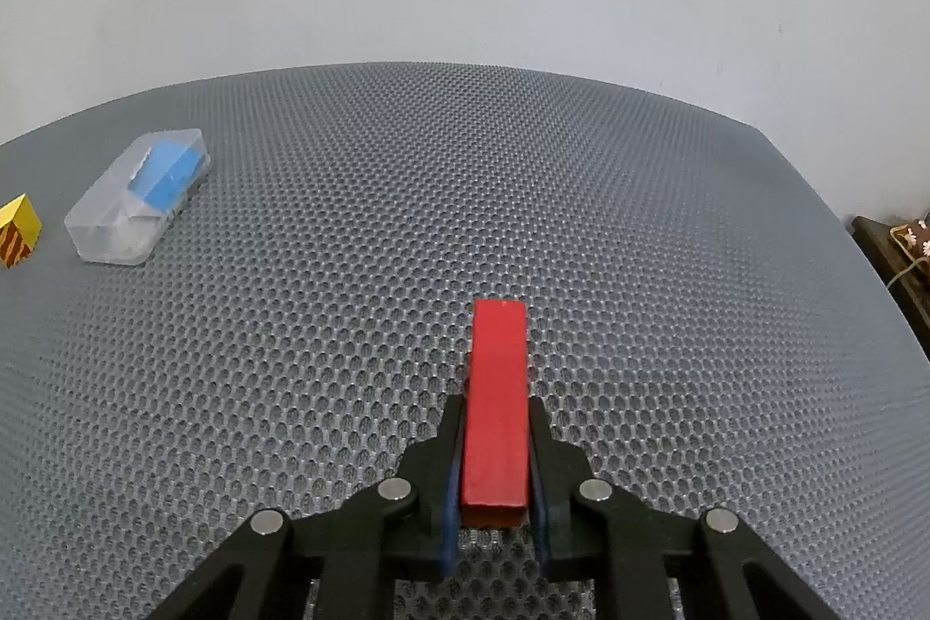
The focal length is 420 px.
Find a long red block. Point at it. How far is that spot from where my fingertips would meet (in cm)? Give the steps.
Where the fingertips would meet: pixel (491, 412), depth ≈ 12.9 cm
Long red block: pixel (496, 430), depth ≈ 10.0 cm
Ahead = object depth - fingertip depth = 10.0 - 12.9 = -2.9 cm
Right of the fingertips ≈ 0.1 cm
Down from the fingertips ≈ -0.4 cm
Total distance = √(ahead² + right² + down²) = √((-2.9)² + 0.1² + (-0.4)²) = 2.9 cm
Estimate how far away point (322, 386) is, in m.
0.141
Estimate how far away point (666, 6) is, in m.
0.326
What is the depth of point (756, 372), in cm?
17.0
